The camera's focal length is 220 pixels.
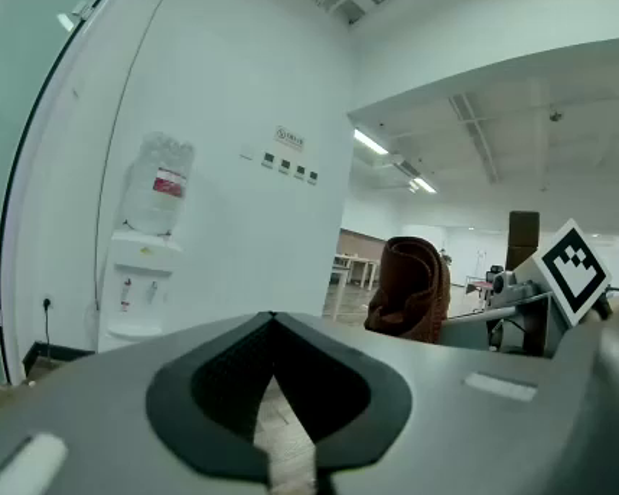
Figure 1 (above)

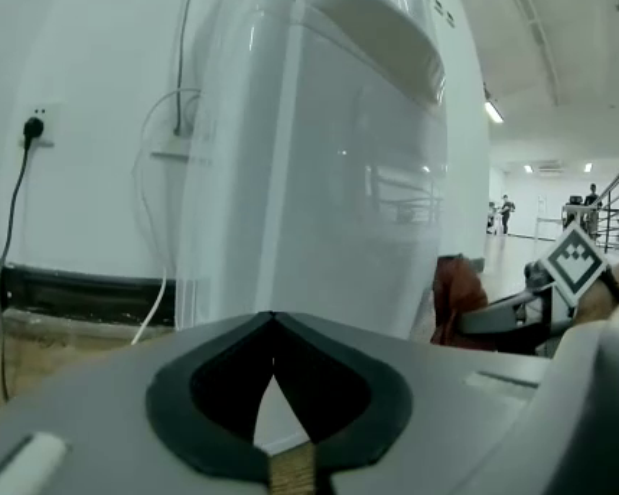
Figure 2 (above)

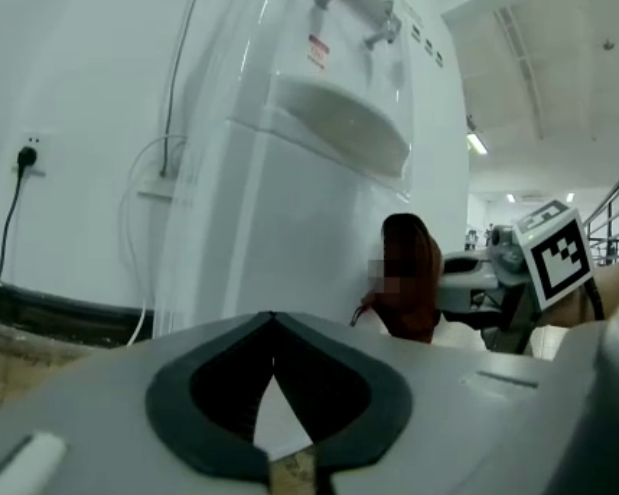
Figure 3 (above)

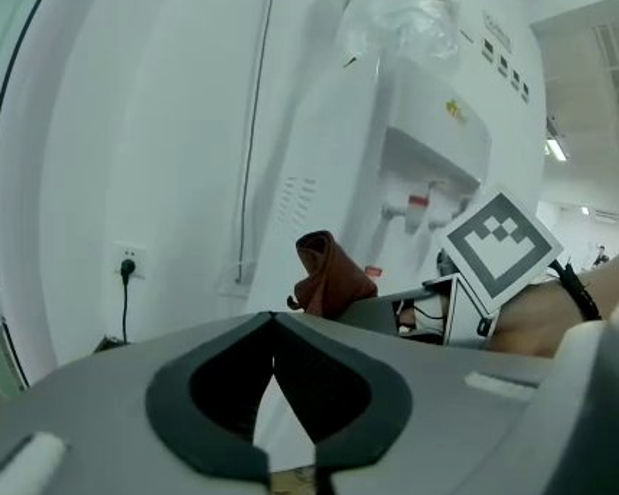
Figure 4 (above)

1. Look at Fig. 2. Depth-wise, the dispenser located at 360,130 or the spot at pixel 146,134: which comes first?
dispenser located at 360,130
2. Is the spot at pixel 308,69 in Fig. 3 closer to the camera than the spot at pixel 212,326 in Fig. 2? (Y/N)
N
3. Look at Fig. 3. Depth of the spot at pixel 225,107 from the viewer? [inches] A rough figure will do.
5
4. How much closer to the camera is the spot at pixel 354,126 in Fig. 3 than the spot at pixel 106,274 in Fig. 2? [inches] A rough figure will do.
4
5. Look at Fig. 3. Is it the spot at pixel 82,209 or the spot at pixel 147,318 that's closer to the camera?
spot at pixel 82,209
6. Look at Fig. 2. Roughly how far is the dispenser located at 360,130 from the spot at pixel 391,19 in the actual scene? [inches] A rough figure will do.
4
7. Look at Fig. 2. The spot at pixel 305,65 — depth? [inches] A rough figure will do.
5
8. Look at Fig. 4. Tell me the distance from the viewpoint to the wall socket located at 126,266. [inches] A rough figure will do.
17
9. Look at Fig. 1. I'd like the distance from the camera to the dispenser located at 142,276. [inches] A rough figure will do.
29
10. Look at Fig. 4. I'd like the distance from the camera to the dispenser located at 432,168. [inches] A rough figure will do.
11
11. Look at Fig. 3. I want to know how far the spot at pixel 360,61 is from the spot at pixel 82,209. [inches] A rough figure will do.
21
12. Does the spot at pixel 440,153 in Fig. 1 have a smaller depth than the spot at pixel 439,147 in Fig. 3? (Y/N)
N
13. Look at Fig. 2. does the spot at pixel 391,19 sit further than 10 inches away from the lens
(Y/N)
N
